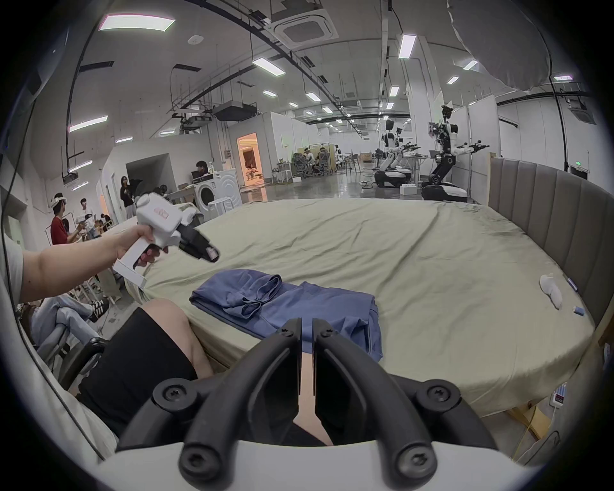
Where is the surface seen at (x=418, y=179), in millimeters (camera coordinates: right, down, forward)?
(2468, -1467, 3386)

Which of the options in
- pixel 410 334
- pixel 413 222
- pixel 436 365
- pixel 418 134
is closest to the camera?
pixel 436 365

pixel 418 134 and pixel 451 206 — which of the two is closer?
pixel 451 206

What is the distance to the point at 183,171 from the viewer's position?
5.804m

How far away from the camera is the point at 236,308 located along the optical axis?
330mm

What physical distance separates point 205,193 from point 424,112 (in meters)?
6.450

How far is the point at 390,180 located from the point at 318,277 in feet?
12.922

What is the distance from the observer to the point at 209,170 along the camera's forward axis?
8.654 ft

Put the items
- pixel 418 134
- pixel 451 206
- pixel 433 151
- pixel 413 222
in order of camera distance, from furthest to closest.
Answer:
pixel 418 134 → pixel 433 151 → pixel 451 206 → pixel 413 222

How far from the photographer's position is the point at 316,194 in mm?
4073

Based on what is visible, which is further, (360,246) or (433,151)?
(433,151)

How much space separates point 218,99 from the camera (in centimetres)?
555.8

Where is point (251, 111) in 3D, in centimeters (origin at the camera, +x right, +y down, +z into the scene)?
(-225.1, -541.9, 581.3)

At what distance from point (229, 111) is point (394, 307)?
7826mm

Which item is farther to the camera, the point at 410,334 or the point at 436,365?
the point at 410,334

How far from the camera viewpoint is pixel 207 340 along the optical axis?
1.093 ft

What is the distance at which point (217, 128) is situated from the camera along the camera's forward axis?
6.208m

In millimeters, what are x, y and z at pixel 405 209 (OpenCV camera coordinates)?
(521, -194, 869)

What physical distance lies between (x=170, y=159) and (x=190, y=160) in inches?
36.04

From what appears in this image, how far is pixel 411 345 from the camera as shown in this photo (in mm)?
243

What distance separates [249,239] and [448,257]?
731mm

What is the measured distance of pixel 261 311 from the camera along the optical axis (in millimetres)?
332

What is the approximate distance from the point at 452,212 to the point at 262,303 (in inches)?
39.79
